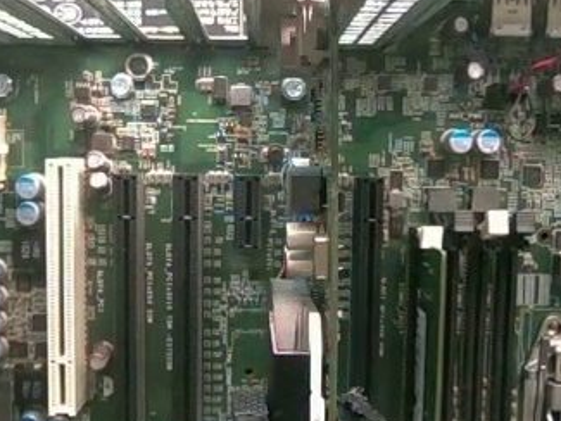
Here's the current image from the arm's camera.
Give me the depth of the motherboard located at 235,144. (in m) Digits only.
0.233
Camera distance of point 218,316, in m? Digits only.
0.238
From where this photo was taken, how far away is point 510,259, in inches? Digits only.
9.2
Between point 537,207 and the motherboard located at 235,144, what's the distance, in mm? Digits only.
107
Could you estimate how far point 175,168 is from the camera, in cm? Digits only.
23.3
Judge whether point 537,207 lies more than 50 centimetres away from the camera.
no
